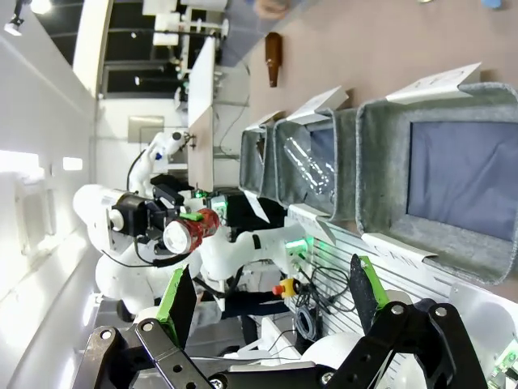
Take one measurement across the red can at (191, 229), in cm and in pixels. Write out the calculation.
Actual span: about 4.9 cm
Opposite edges: (187, 219), (198, 246)
Span in pixels = sqrt((198 - 187)^2 + (246 - 219)^2) = 29 px
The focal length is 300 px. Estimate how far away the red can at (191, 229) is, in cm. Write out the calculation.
Distance = focal length * actual span / span in pixels = 300 * 4.9 / 29 = 50.7 cm
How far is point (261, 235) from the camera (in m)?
1.066
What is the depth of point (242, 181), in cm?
111.5
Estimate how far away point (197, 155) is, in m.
2.494
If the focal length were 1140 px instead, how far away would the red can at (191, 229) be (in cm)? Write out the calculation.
Distance = focal length * actual span / span in pixels = 1140 * 4.9 / 29 = 192.6 cm
